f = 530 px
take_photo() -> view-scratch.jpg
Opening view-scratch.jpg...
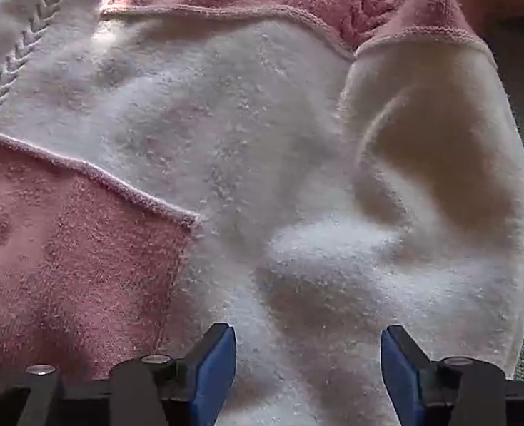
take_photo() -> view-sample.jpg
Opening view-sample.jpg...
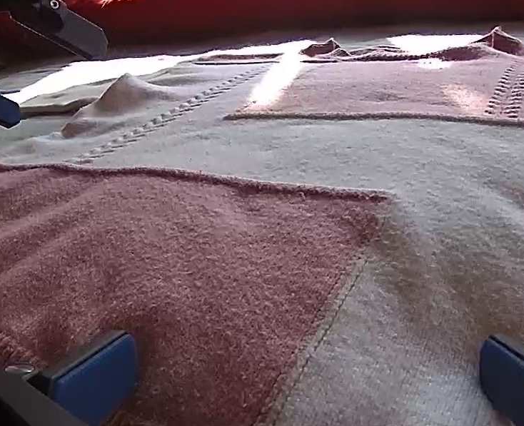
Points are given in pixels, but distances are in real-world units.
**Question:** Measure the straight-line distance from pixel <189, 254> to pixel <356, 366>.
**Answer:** 8.1 centimeters

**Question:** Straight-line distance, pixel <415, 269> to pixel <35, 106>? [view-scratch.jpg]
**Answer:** 23.4 centimeters

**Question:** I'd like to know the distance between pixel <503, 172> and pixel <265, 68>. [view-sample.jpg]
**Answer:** 33.1 centimeters

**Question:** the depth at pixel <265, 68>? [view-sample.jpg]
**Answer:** 51.1 centimeters

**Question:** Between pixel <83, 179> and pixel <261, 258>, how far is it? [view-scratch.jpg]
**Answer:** 10.5 centimeters

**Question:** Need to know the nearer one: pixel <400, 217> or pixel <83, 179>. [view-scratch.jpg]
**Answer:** pixel <400, 217>

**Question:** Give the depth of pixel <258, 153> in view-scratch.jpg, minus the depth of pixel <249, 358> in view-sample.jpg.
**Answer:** 8.8 centimeters

